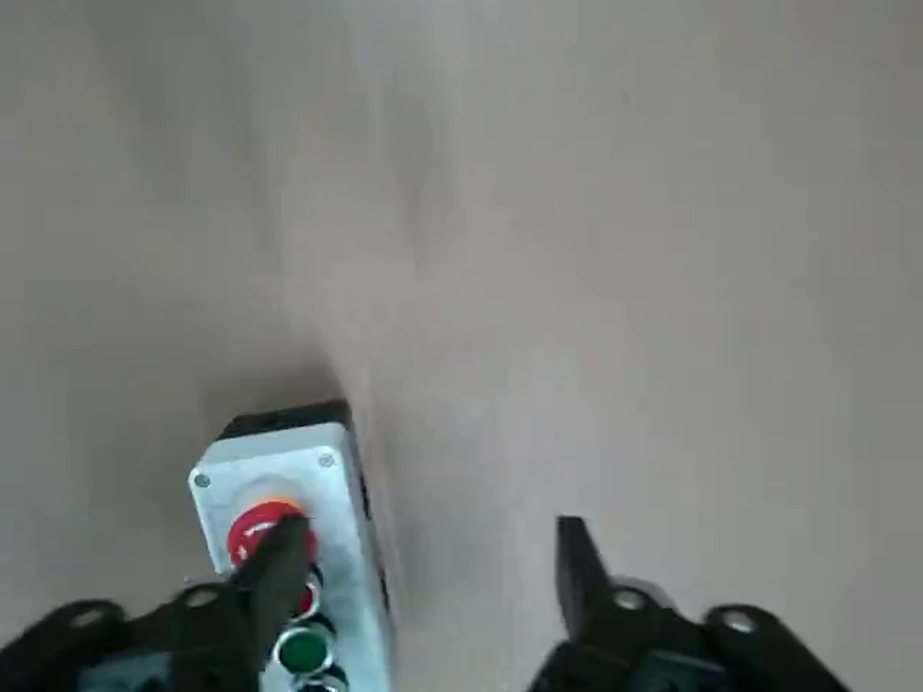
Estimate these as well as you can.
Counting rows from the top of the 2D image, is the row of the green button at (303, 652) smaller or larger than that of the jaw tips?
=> The row number is larger for the green button at (303, 652).
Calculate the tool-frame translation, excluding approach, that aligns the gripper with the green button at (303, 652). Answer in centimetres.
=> Move 7.3 cm left and 11.1 cm down.
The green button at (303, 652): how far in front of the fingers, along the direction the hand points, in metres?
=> About 0.104 m, forward only.
